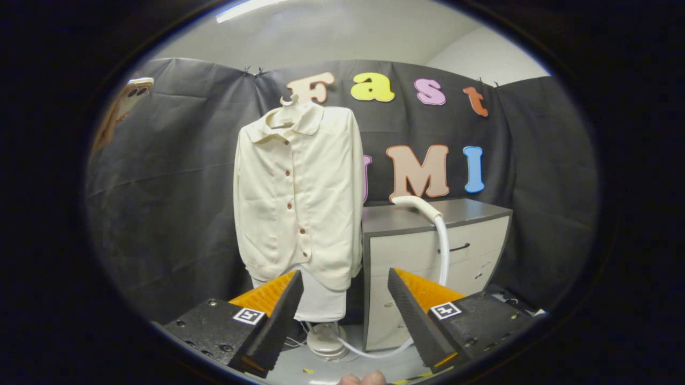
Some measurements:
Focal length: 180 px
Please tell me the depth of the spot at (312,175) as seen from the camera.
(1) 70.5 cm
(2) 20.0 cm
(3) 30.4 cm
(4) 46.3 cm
4
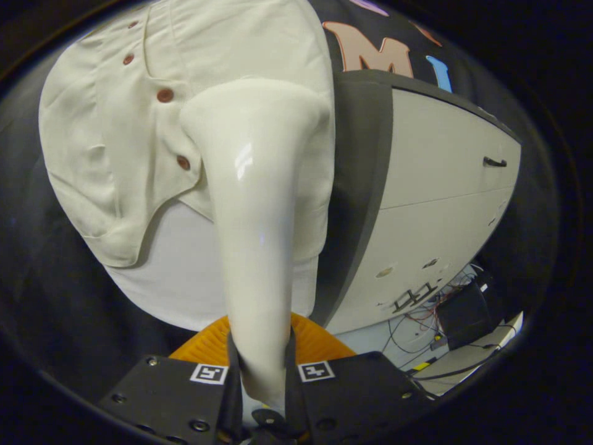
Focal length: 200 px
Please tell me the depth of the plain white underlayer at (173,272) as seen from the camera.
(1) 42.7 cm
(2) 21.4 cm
2
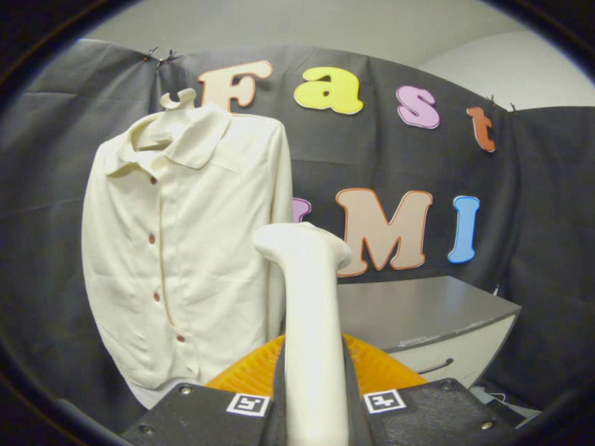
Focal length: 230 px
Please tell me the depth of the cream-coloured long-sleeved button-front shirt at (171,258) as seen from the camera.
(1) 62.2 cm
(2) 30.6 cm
2
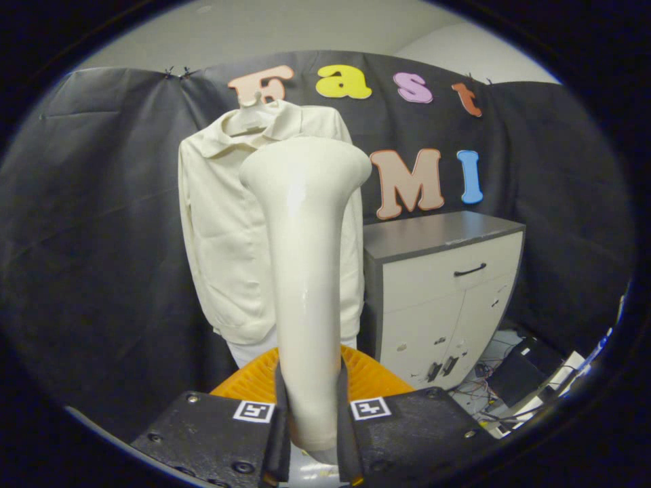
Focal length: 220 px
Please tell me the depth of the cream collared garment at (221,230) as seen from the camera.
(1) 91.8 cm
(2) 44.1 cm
2
